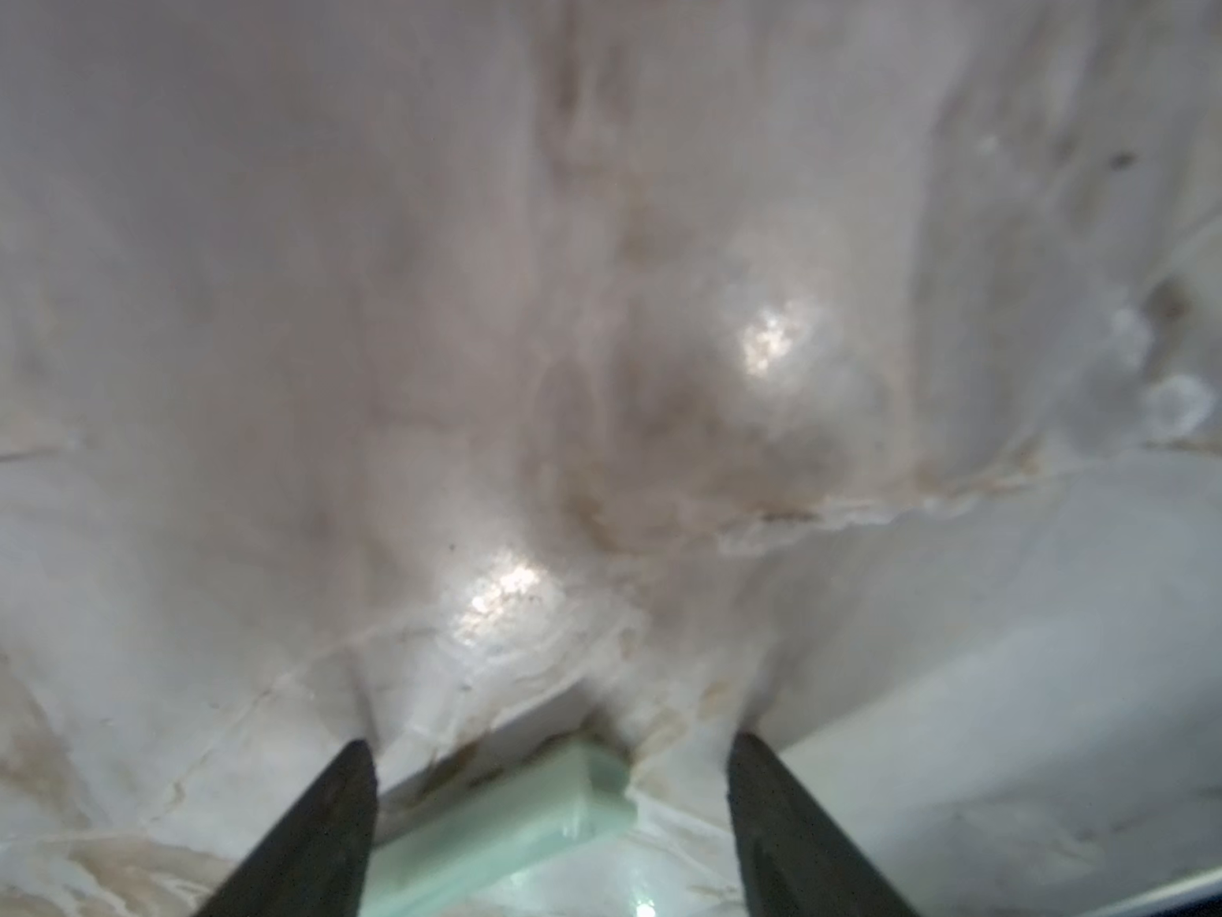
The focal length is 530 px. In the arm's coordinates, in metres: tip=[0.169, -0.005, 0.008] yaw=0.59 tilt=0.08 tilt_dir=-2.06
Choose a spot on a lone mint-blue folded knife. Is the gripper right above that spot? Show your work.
Lone mint-blue folded knife: at (504, 829)
Spot straight below the gripper: (558, 768)
Gap right in the image ≈ -0.009 m
Gap up in the image ≈ -0.011 m
Image right, in the arm's axes = (cos(yaw), sin(yaw)) = (cos(0.59), sin(0.59)) = (0.831, 0.556)
Image up, in the arm's axes = (-sin(yaw), cos(yaw)) = (-0.556, 0.831)
Move = gap right * image right + gap up * image up = -0.009 * (0.831, 0.556) + (-0.011) * (-0.556, 0.831) = (-0.001, -0.014) m
New position = tip + move = (0.169, -0.005) + (-0.001, -0.014) = (0.168, -0.019) m
Distance to move = sqrt((-0.001)^2 + (-0.014)^2) = 0.014 m
Lined up (within 0.02 m)? 0.014 < 0.02, so yes
